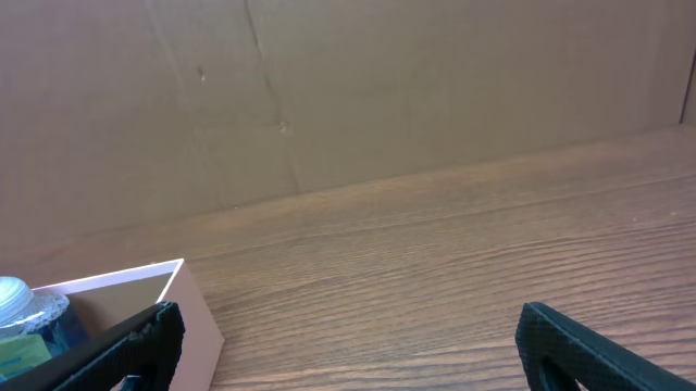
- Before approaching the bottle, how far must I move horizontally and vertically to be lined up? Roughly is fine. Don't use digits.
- left twenty-four centimetres, then down fourteen centimetres
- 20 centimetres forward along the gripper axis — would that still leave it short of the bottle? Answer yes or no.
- no
